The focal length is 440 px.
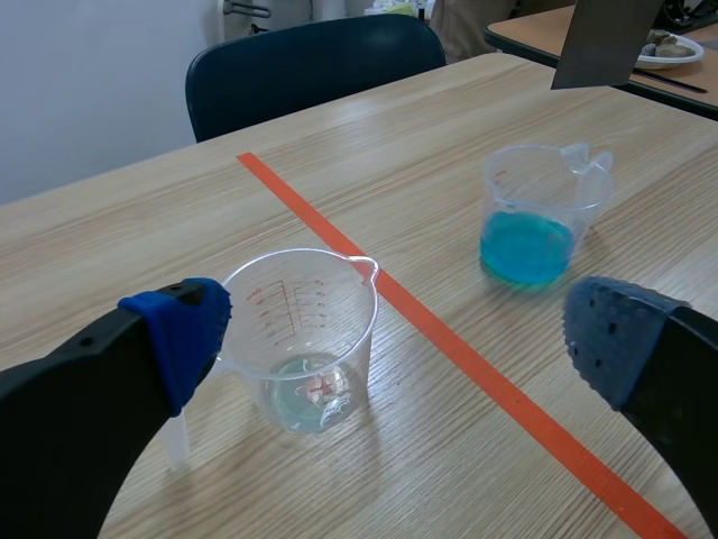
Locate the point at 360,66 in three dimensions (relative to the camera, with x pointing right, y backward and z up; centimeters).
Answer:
(-0.3, -67.8, 32.7)

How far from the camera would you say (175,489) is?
25.6 cm

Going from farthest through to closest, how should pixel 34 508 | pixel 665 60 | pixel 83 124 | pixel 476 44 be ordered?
1. pixel 476 44
2. pixel 83 124
3. pixel 665 60
4. pixel 34 508

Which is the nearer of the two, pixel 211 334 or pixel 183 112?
pixel 211 334

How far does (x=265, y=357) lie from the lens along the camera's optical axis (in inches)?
11.96

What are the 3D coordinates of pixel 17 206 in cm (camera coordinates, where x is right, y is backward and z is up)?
(-36.9, -46.6, 7.7)

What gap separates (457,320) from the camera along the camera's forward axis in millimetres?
341

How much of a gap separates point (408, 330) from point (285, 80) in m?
0.459

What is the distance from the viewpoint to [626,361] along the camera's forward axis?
8.8 centimetres

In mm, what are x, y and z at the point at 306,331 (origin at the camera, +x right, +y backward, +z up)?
(-39, -309, -38)

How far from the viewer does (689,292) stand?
358mm

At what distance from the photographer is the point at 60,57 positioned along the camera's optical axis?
102.6cm

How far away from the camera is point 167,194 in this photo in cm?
47.6

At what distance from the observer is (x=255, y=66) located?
605 millimetres

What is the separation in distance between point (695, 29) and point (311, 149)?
829 mm

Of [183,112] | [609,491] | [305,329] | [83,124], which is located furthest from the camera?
[183,112]

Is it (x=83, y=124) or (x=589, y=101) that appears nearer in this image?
(x=589, y=101)

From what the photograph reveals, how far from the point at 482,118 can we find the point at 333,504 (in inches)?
20.29

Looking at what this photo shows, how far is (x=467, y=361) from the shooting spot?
314mm

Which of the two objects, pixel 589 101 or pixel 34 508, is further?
pixel 589 101

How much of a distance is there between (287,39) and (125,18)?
3.163 ft

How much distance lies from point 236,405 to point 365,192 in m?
0.264

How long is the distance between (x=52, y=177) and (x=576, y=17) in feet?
3.804
